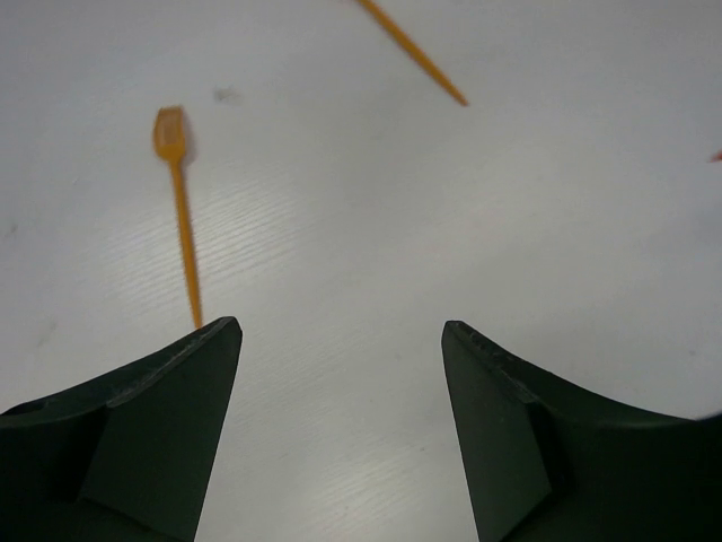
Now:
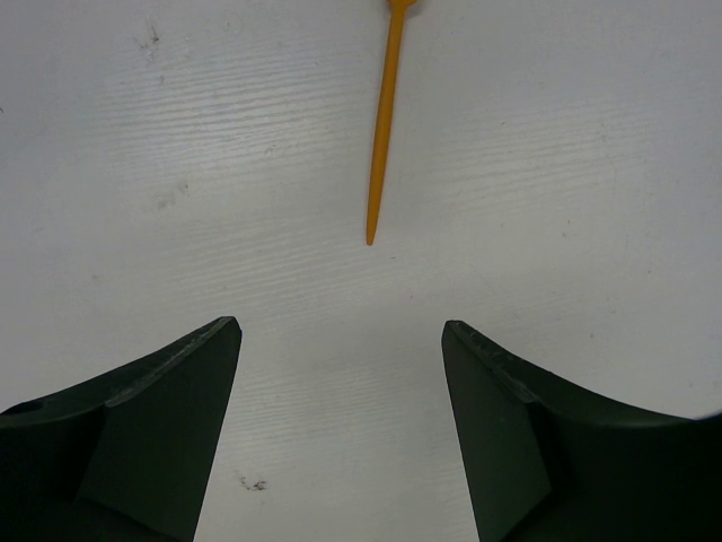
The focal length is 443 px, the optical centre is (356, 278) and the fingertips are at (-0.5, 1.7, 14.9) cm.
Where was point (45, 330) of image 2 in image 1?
out of view
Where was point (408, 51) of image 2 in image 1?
[193, 187]
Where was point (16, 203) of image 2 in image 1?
out of view
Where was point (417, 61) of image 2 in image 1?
[201, 192]
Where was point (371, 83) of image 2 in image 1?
[172, 216]
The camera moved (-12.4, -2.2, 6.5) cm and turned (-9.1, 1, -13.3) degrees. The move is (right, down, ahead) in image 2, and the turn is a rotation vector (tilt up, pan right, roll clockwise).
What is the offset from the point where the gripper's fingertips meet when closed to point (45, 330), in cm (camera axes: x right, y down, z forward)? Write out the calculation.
In image 1: out of view, so can't triangulate
Depth ≈ 26.0 cm
Right of the camera ≈ -18.5 cm
Down from the camera ≈ 3.1 cm
Offset = (right, down, depth) - fingertips = (-18.5, 3.1, 26.0) - (-0.5, 1.7, 14.9) = (-18.0, 1.4, 11.1) cm
Between the fingers? no
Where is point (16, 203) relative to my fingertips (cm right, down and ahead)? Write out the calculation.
In image 1: out of view, so can't triangulate
Depth ≈ 24.9 cm
Right of the camera ≈ -19.4 cm
Down from the camera ≈ -4.3 cm
Offset = (right, down, depth) - fingertips = (-19.4, -4.3, 24.9) - (-0.5, 1.7, 14.9) = (-18.9, -6.0, 10.0) cm
Between the fingers? no
